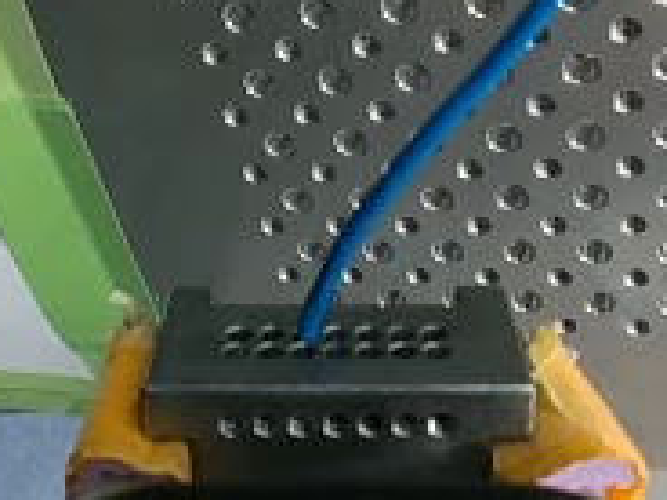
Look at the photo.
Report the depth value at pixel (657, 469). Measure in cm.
37.2
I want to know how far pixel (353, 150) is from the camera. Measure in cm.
29.7
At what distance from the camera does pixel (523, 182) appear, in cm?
29.2
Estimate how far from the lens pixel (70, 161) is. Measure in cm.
32.1
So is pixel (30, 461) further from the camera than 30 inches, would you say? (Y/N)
N
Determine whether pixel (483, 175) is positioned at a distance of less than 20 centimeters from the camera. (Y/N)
N
